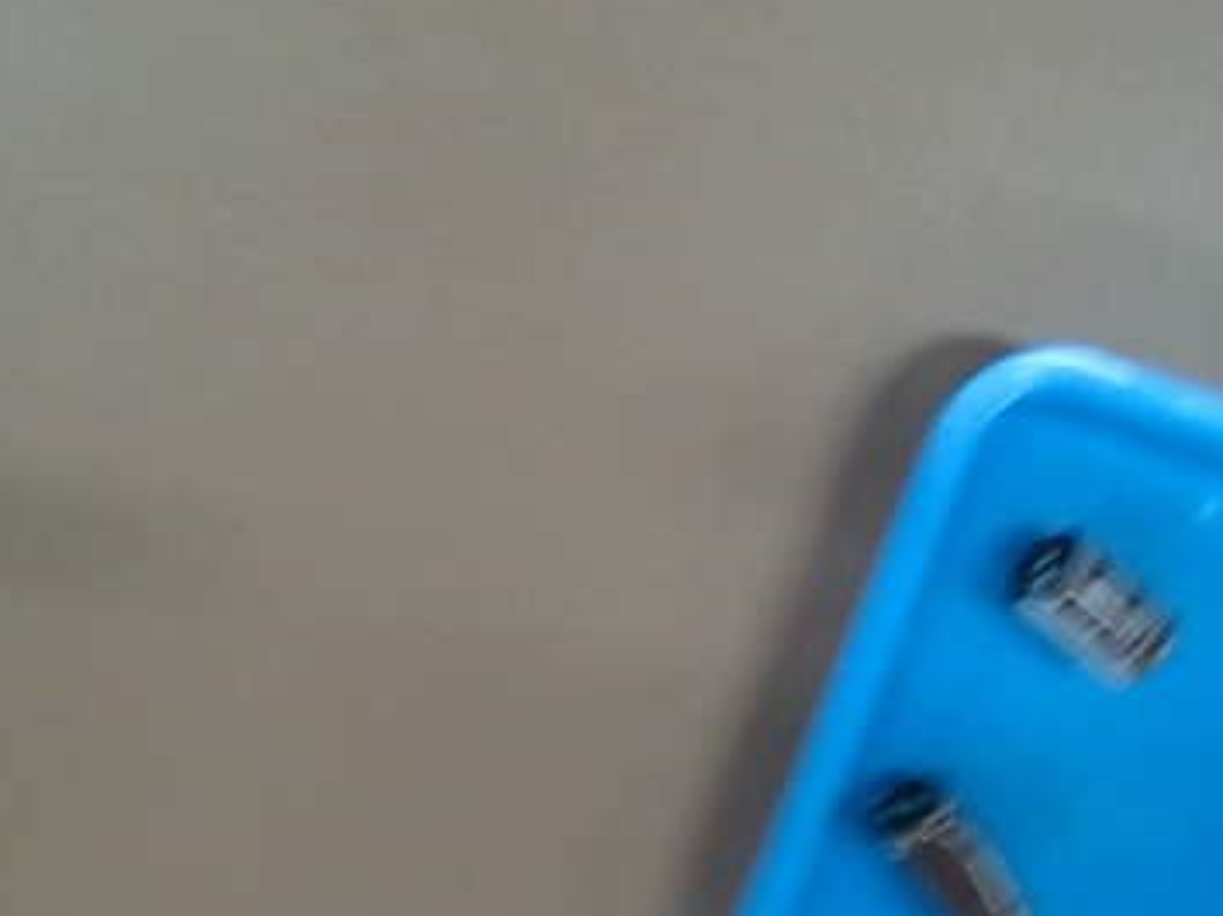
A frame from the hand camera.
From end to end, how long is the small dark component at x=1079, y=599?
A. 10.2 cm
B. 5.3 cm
B.
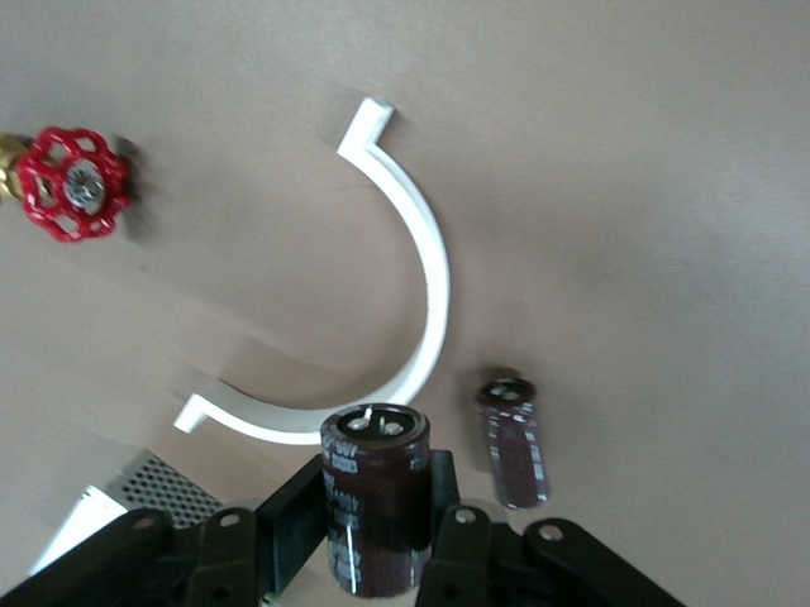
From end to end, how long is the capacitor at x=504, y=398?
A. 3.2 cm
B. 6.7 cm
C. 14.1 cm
B.
